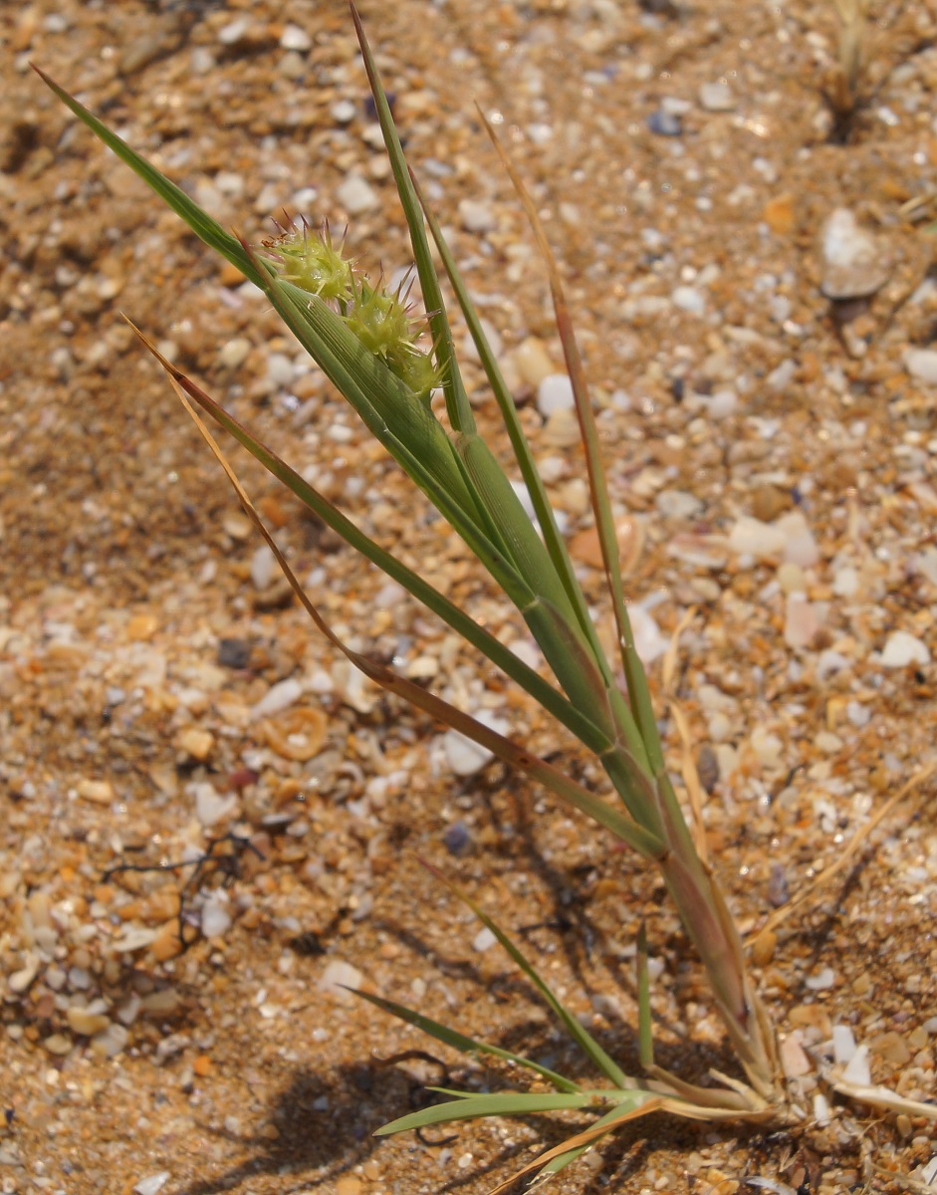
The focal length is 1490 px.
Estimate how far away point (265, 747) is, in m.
0.18
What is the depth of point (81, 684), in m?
0.18
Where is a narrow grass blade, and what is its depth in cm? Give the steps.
Position in the image: (592, 472)
Opposite edges: (478, 109), (655, 769)
Apparent size = sqrt((655 - 478)^2 + (769 - 109)^2) = 683 px
True size: about 6.2 cm
Depth = focal length * true size / apparent size = 1490 * 6.2 / 683 = 13.5 cm
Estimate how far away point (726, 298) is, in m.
0.20
